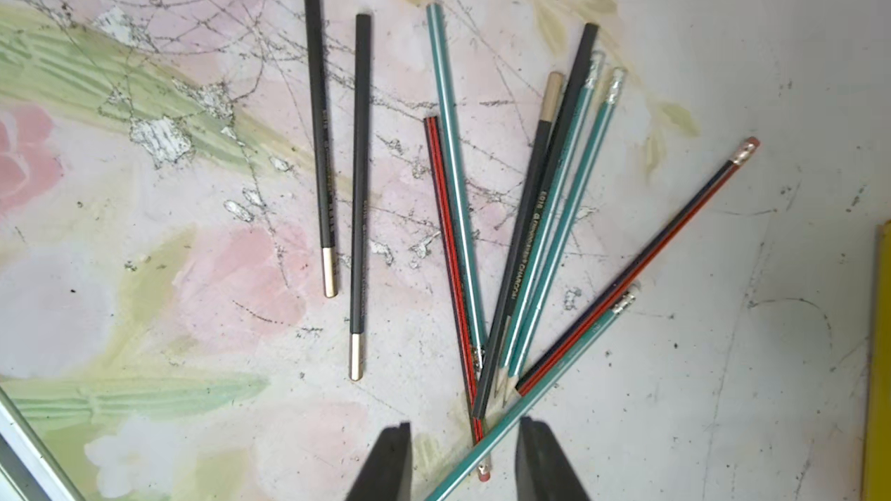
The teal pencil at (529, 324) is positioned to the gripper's right.
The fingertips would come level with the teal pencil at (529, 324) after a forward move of 138 mm.
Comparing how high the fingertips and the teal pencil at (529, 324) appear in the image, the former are lower.
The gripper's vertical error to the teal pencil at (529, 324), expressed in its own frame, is 94 mm down.
